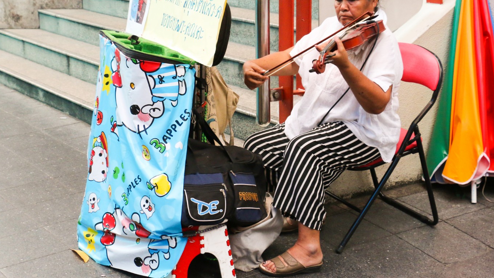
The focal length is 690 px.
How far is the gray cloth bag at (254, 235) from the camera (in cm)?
310.5
